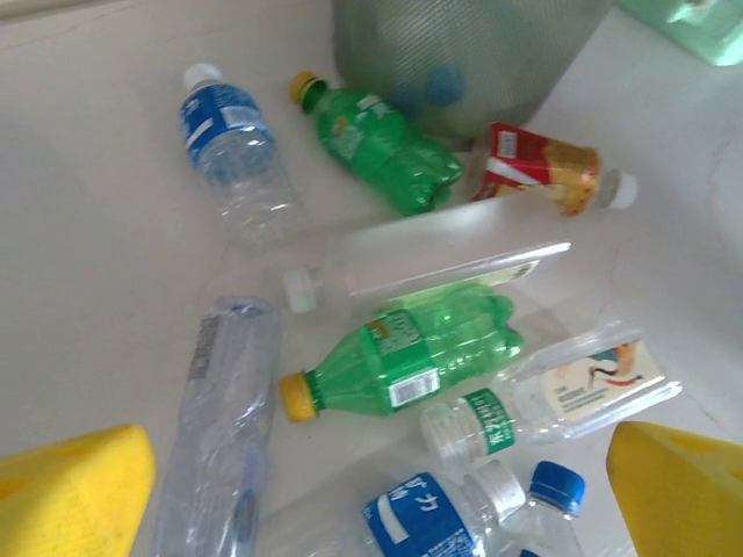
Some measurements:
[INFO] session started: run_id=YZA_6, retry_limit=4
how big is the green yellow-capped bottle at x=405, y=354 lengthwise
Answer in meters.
0.140 m.
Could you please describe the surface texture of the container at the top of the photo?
It has a fine, mesh-like texture.
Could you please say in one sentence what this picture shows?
The picture shows a collection of plastic drink bottles lying on a light surface, seen from between two yellow gripper fingers.
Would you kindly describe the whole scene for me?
Numerous plastic bottles, some clear and some green, lie scattered on a pale surface. A greyish mesh-like container stands at the top, and two yellow gripper fingers reach in from the lower corners.
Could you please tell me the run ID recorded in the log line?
YZA_6
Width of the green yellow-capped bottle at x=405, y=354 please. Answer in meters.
0.059 m.
